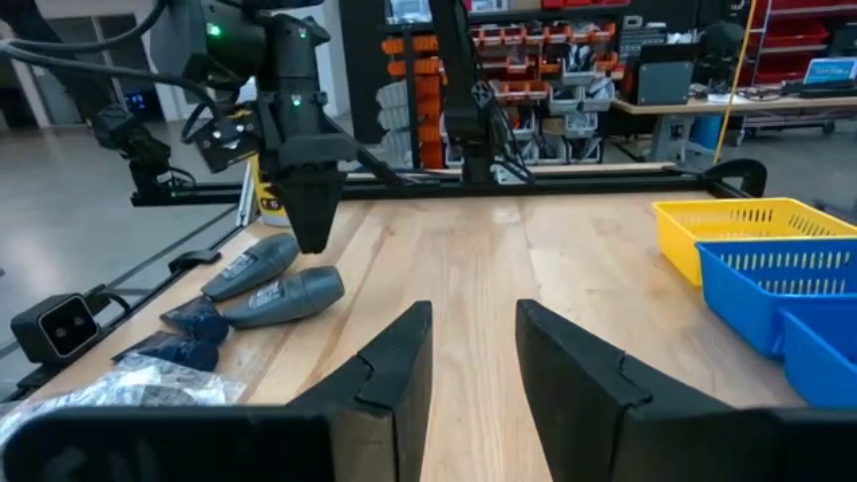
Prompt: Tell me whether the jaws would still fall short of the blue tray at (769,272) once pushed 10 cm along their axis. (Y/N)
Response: Y

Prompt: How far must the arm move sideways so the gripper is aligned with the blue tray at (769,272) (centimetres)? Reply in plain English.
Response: I need to move sideways to line up with the blue tray at (769,272), and the move is 30 cm right.

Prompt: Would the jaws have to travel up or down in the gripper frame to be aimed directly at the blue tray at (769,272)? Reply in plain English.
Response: In gripper coordinates, pointing straight at the blue tray at (769,272) requires the gripper to move down.

